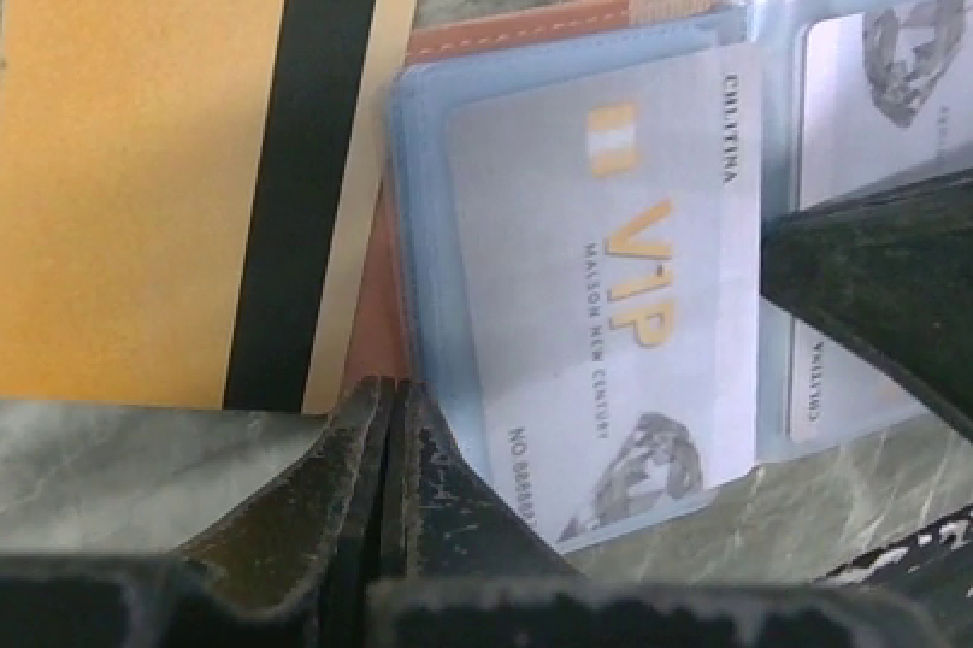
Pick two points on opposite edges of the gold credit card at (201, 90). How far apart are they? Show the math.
Real size ≈ 5.2 cm
Endpoints: (1, 76), (382, 104)
Size in the image = √((382 − 1)² + (104 − 76)²) = 382 px
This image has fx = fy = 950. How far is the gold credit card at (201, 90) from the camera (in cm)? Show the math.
Depth = focal length × real size / size in the image = 950 × 5.2 / 382 = 12.9 cm
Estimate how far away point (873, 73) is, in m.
0.165
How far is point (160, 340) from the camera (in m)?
0.142
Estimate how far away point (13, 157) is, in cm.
12.6
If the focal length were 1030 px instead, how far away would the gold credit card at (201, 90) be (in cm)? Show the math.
Depth = focal length × real size / size in the image = 1030 × 5.2 / 382 = 14.0 cm
